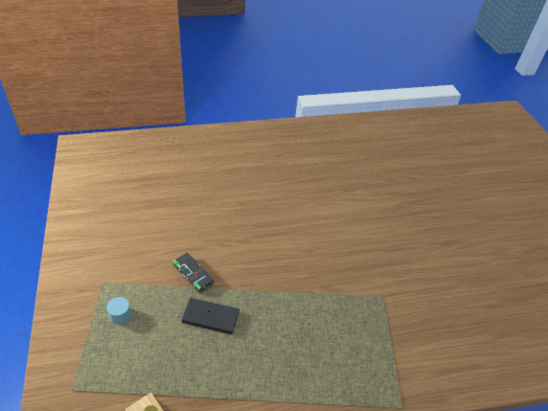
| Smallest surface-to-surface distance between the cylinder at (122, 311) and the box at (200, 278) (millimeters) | 128 |
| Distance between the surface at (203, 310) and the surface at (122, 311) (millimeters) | 153 |
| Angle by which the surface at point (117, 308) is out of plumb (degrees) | 89 |
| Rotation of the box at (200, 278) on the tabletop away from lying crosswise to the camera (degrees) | 48 |
